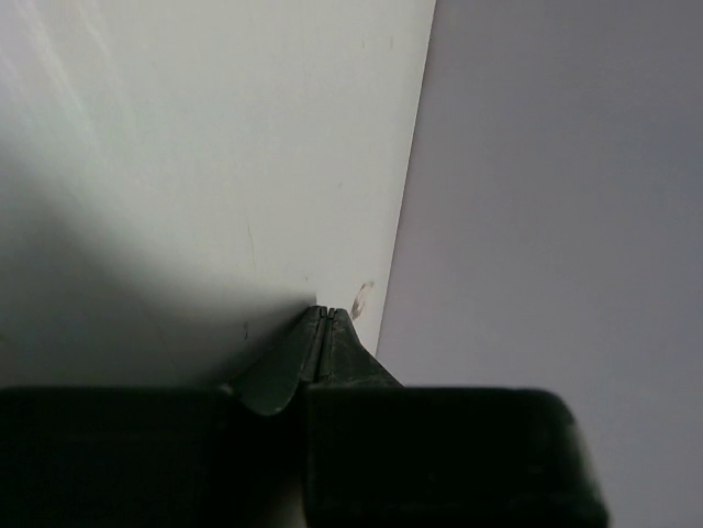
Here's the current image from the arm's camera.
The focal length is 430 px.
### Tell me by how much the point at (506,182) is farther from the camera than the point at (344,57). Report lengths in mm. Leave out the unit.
104

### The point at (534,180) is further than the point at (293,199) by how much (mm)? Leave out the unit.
94

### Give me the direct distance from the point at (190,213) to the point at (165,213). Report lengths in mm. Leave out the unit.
6

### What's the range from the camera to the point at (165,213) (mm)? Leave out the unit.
64

